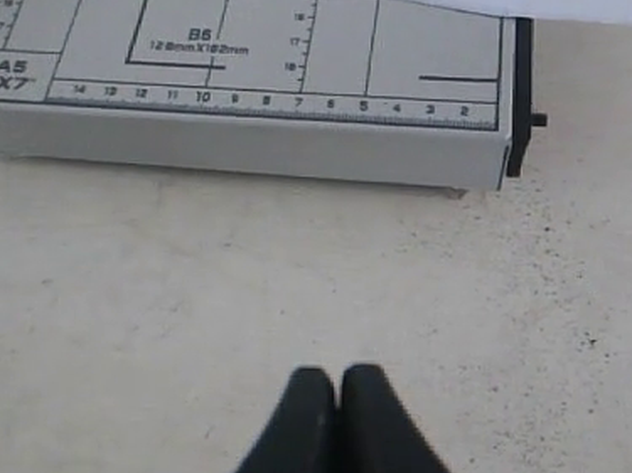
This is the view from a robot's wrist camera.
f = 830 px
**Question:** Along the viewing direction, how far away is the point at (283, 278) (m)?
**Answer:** The camera is 0.269 m from the point at (283, 278).

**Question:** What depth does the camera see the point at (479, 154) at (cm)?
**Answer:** It's 24.8 cm away.

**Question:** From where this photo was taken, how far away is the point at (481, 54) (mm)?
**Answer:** It's 253 mm away.

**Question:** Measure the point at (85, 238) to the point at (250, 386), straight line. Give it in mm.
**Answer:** Around 80 mm, point to point.

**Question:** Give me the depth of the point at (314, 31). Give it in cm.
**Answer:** Around 26.6 cm.

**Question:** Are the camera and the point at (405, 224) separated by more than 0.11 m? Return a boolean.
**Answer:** True

